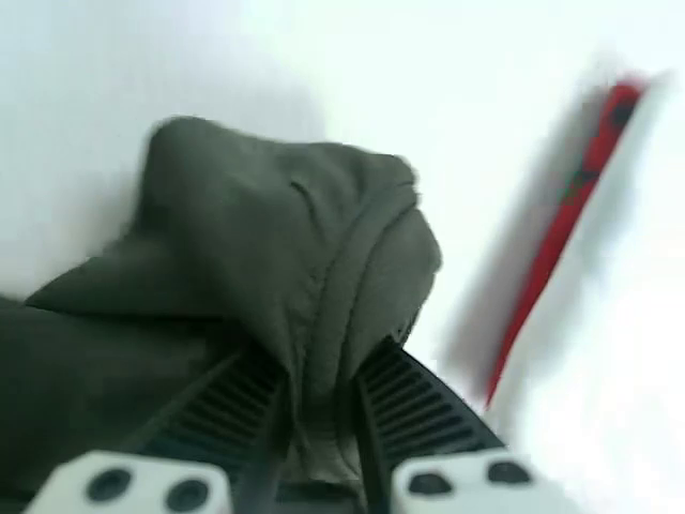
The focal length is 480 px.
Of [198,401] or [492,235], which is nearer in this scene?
[198,401]

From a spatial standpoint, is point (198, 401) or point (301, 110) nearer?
point (198, 401)

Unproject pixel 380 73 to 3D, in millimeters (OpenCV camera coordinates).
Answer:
(11, -73, 191)

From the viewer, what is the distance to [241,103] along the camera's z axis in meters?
0.190

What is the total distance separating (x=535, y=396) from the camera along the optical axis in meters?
0.167

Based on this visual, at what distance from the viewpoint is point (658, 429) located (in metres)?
0.167

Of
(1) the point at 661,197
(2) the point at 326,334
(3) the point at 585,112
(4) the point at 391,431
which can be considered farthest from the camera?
(3) the point at 585,112

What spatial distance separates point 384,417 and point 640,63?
18.6 cm

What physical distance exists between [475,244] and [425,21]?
91 millimetres

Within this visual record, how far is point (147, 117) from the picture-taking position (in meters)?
0.189

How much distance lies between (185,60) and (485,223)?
0.136 m

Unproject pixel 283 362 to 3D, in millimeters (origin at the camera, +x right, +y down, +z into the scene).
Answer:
(-16, 24, 111)

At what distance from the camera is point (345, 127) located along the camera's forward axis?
0.193m

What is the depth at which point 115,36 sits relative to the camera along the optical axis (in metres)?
0.185

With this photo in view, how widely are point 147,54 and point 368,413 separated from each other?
6.46 inches

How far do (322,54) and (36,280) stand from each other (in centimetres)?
14.5

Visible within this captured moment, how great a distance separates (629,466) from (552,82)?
145mm

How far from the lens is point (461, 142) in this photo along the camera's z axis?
0.645 ft

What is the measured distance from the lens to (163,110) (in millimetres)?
190

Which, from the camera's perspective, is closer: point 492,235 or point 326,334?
point 326,334

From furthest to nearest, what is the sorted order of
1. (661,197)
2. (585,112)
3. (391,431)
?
1. (585,112)
2. (661,197)
3. (391,431)

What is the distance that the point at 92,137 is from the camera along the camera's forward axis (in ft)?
0.621

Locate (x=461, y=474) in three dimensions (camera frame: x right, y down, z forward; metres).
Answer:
(0.017, 0.034, 0.076)
